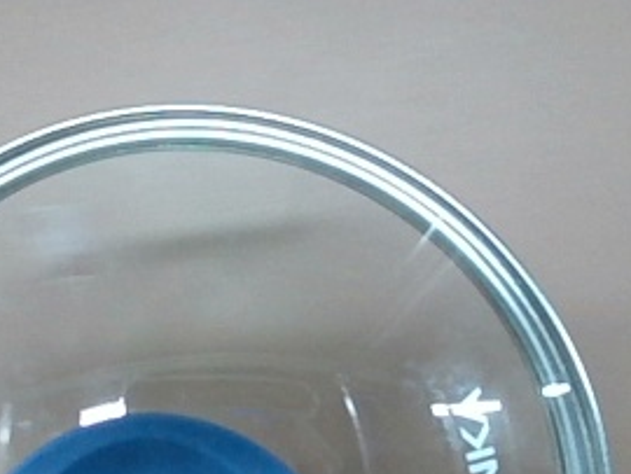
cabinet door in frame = N.
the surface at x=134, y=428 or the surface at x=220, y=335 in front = surface at x=134, y=428
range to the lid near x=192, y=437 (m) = 0.148
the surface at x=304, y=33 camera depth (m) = 0.352
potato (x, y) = Potato not visible.
